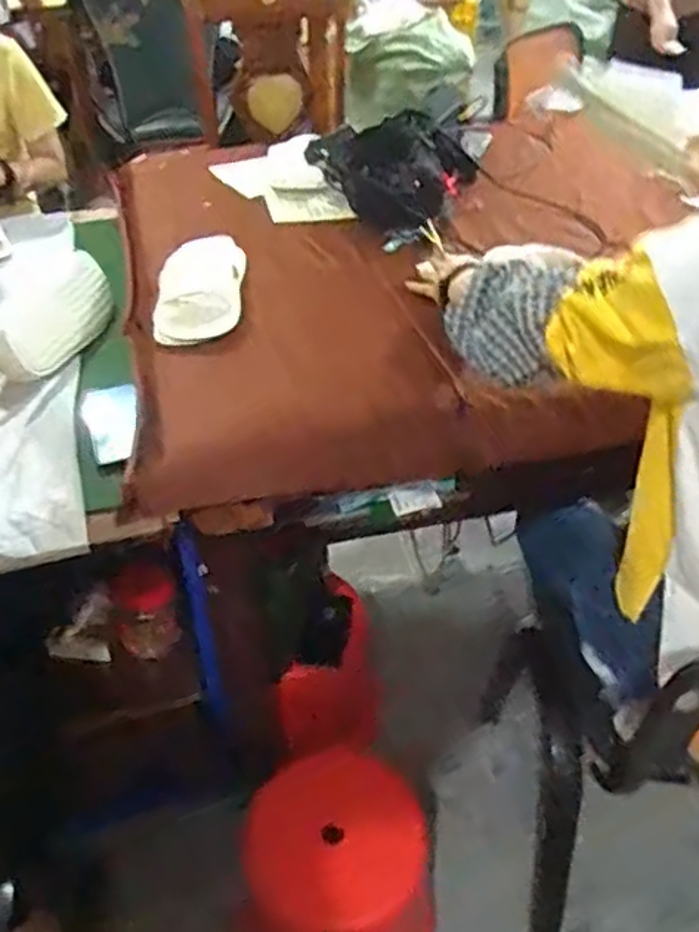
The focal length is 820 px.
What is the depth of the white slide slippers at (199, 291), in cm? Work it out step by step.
Opposite edges: (200, 237), (200, 344)
Physical size ~ 14.9 cm
Size in the image = 344 - 237 = 107 px
Depth = focal length * physical size / size in the image = 820 * 14.9 / 107 = 114.2 cm
